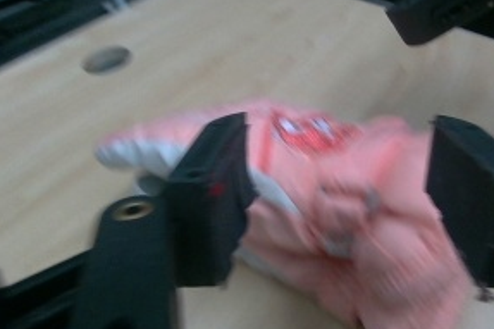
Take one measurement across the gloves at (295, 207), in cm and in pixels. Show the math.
Actual span ≈ 10.2 cm
Opposite edges: (258, 270), (346, 122)
Span in the image = √((346 − 258)² + (270 − 122)²) = 172 px
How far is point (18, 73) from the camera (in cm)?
39.0
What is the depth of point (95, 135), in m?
0.319
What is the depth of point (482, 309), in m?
0.206
